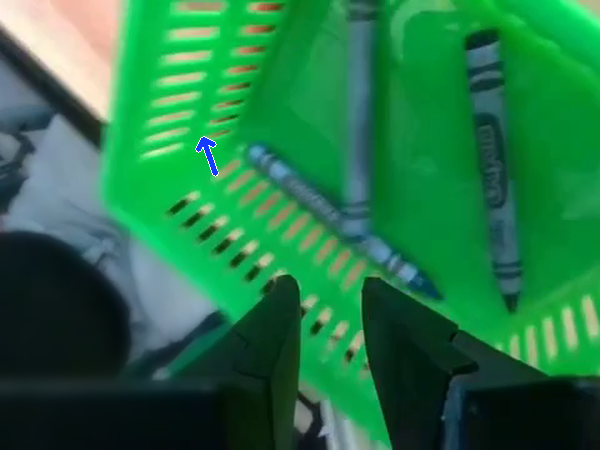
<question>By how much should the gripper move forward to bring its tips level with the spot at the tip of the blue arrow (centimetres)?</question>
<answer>5.2 cm more.</answer>
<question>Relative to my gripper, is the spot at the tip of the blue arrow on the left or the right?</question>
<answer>Confirmed: left.</answer>
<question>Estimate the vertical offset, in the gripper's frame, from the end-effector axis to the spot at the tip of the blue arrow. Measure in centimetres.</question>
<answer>Nudge it 3.3 cm up.</answer>
